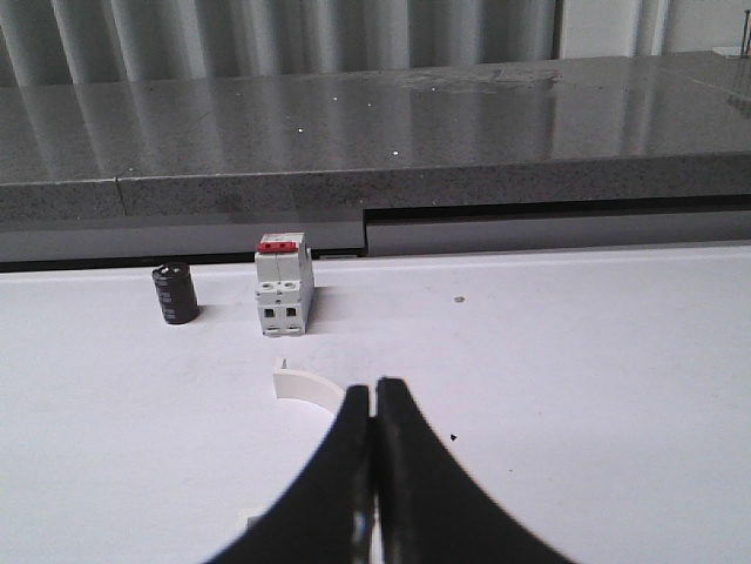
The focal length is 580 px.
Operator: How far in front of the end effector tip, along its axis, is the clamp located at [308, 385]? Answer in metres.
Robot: Approx. 0.24 metres
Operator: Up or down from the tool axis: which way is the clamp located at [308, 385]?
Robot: Down
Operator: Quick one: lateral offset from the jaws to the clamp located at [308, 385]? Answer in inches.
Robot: Left: 2 inches
